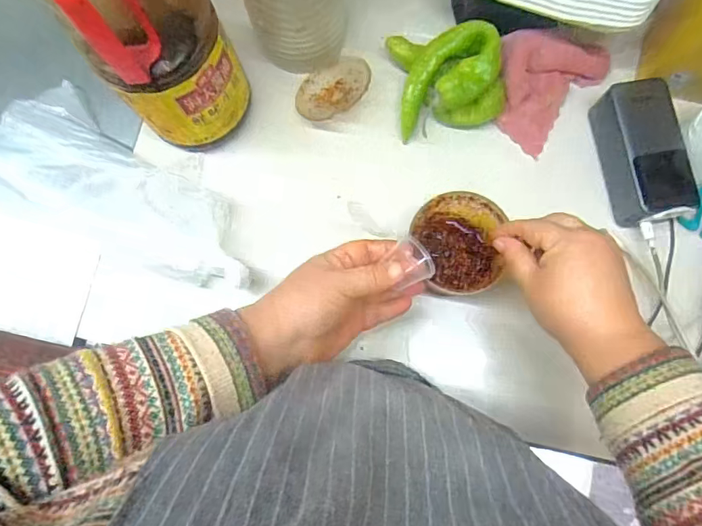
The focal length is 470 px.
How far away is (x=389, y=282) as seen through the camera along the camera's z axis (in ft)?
1.15

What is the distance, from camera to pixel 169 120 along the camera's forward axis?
0.42m

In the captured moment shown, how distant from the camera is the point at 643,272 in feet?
1.46

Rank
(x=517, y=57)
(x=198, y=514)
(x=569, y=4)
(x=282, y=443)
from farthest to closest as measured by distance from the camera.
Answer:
(x=517, y=57), (x=569, y=4), (x=282, y=443), (x=198, y=514)

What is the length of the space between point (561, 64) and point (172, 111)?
1.244 feet

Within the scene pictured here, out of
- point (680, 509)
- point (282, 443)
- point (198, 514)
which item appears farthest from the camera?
point (680, 509)

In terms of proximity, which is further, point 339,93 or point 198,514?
point 339,93

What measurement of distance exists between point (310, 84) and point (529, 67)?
8.73 inches

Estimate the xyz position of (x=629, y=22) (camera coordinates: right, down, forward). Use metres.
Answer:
(0.239, -0.206, 0.402)

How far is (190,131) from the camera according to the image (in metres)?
0.44

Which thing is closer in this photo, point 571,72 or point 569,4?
point 569,4

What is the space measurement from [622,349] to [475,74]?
0.27 m

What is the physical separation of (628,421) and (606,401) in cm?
1.5

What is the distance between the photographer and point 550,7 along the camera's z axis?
413mm

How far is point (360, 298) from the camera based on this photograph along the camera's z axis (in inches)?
13.36

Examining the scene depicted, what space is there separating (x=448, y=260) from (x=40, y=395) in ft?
1.09

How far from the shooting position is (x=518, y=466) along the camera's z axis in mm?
229

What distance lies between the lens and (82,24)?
1.019 ft

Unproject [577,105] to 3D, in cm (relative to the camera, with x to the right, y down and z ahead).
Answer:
(23.3, -16.2, 48.2)

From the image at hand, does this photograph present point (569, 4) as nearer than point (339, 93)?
Yes

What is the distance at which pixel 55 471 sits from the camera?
23.2cm

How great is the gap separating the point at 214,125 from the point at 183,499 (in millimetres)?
360

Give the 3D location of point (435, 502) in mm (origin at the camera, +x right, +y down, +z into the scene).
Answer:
(37, 104, 204)
